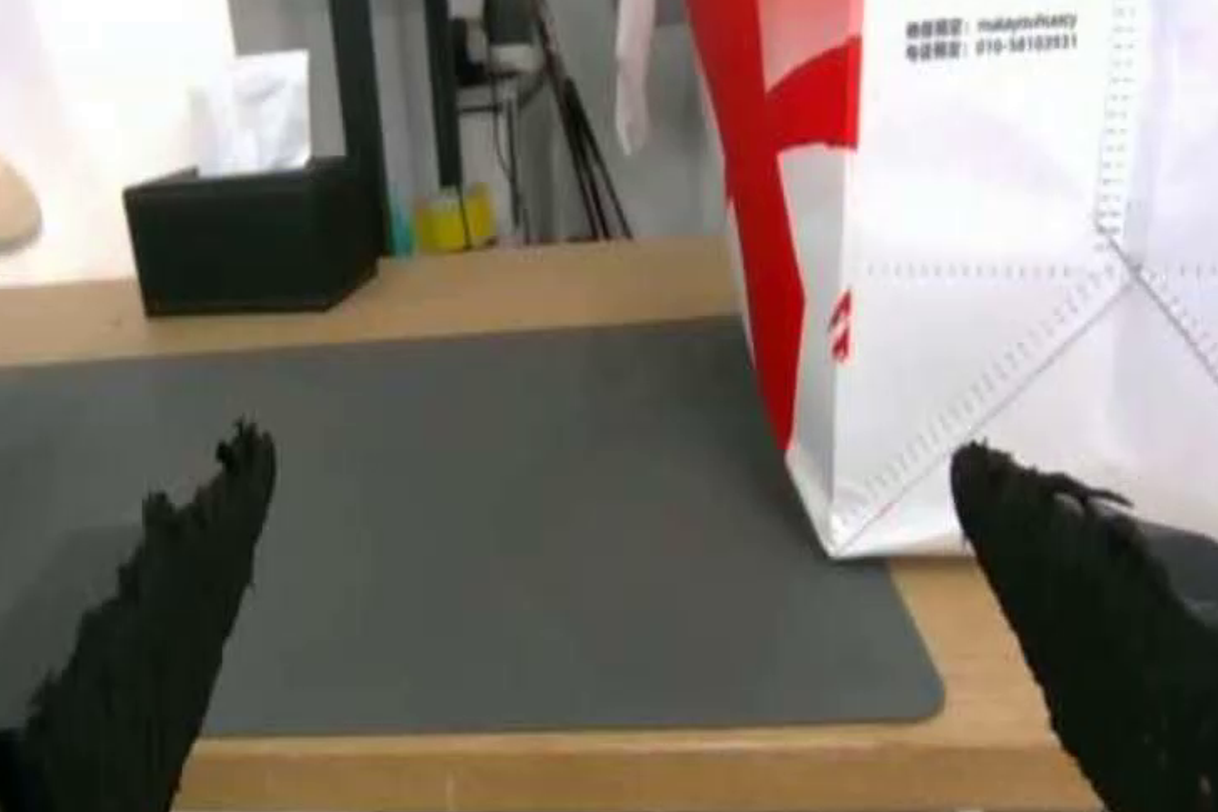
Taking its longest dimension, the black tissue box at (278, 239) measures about 23.8 centimetres.
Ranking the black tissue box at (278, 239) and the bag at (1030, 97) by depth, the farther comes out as the black tissue box.
